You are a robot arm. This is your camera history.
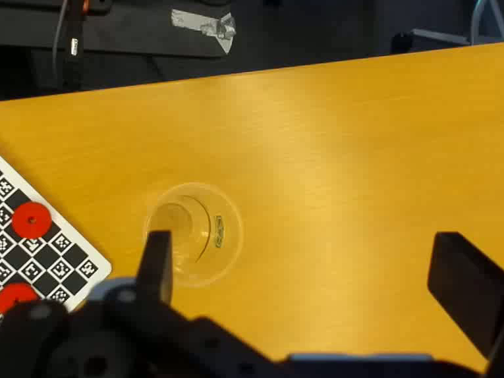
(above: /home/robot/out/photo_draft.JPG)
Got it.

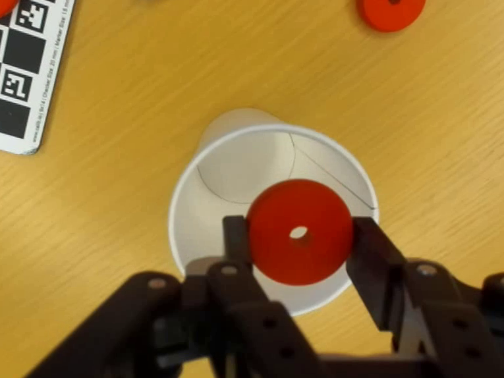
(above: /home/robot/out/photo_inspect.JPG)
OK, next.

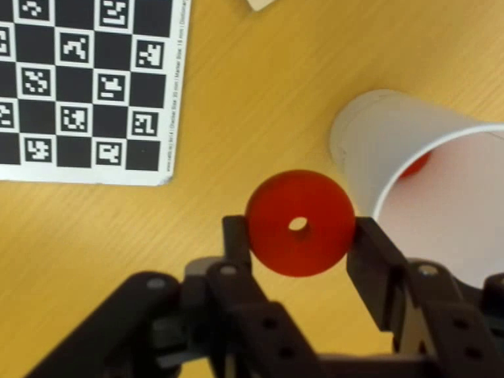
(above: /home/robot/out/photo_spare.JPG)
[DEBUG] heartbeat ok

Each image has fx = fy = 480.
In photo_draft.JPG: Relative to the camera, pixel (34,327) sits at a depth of 4 inches.
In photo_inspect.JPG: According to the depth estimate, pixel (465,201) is 13 inches from the camera.
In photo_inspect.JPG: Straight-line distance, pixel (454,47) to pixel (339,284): 7 inches.
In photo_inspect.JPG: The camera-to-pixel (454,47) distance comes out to 12 inches.
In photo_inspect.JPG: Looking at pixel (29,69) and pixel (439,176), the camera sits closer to pixel (29,69).
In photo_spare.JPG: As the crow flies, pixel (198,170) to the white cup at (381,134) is 5 inches.
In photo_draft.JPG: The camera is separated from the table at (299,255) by 23 inches.
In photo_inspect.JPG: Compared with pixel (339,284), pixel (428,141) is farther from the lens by 4 inches.
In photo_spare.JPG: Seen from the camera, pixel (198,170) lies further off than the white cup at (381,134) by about 3 inches.
